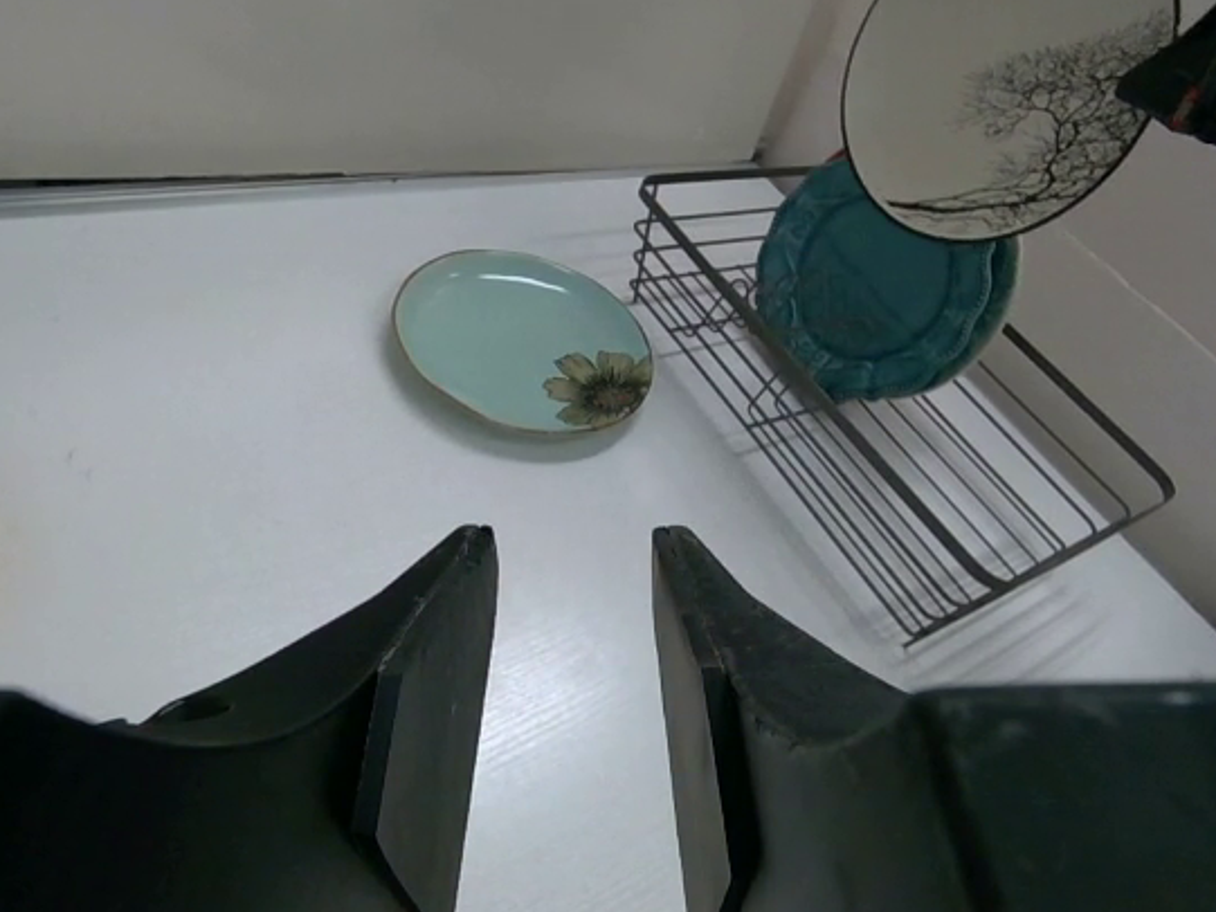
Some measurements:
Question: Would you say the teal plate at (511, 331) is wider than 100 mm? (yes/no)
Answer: Yes

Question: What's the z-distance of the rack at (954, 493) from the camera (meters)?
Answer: It's 0.738 m away.

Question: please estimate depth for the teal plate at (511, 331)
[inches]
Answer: 26.8 in.

